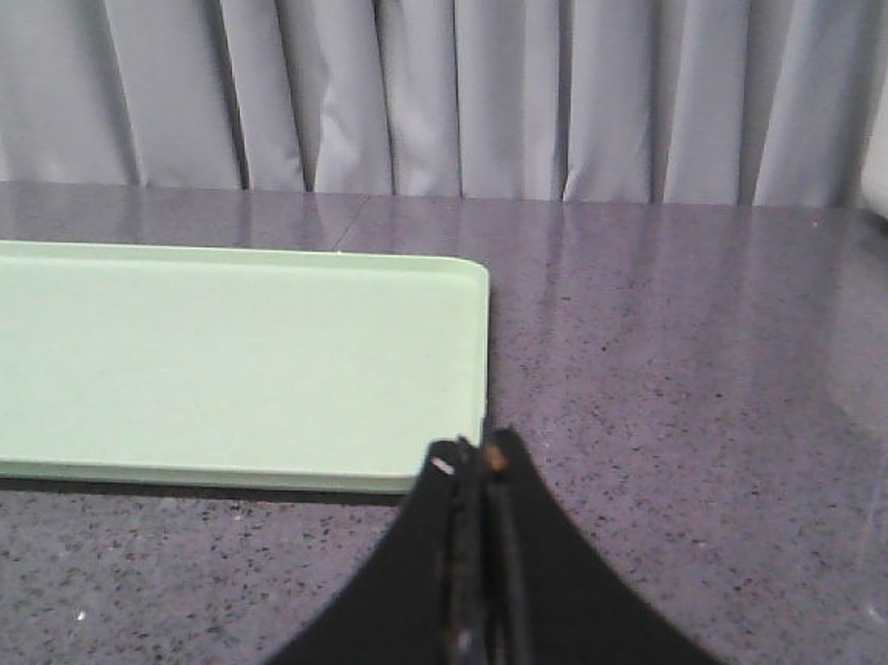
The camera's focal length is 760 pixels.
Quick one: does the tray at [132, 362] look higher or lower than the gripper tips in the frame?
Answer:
Higher
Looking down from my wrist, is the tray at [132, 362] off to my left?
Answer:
Yes
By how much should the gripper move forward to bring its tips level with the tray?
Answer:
25.0 cm
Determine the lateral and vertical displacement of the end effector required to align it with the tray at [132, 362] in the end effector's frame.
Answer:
Left by 17.2 cm; down by 10.1 cm
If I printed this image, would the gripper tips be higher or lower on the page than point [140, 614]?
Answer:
Higher
